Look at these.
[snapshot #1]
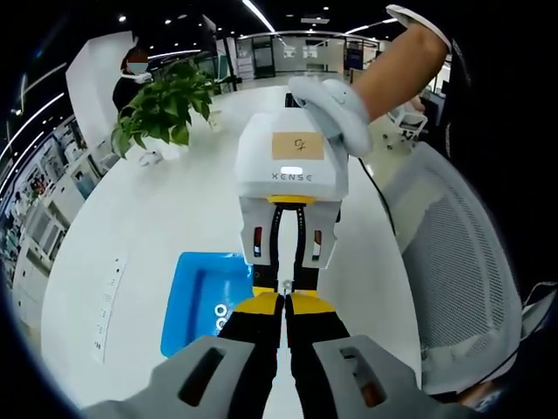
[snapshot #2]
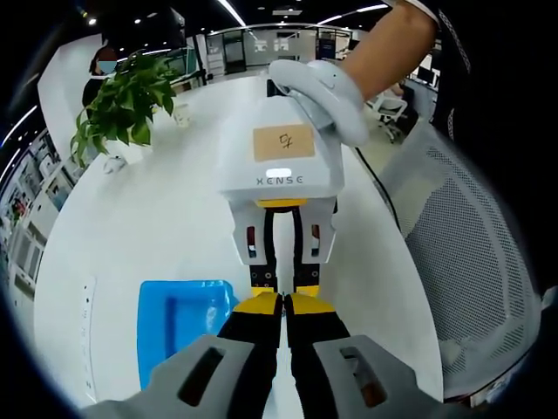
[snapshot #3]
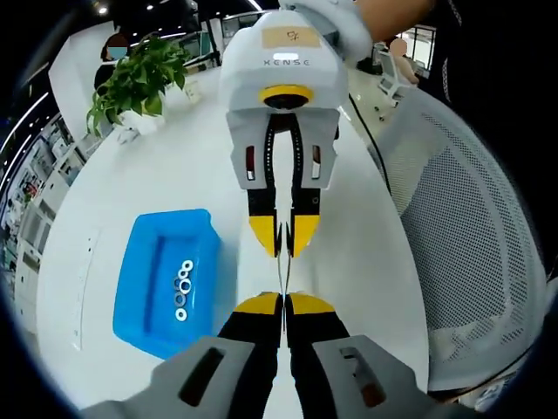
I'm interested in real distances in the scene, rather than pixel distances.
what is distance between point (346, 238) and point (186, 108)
approx 0.690 metres
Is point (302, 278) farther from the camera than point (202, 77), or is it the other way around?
The more distant is point (202, 77).
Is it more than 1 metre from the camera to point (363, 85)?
Yes
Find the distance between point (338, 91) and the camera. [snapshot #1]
That's 0.085 metres.
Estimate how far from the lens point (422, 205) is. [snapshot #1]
Roughly 0.290 metres.
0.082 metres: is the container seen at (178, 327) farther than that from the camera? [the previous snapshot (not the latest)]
Yes
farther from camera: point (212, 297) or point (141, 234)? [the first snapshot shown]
Probably point (141, 234).
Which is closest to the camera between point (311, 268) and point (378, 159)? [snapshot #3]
Point (311, 268) is in front.
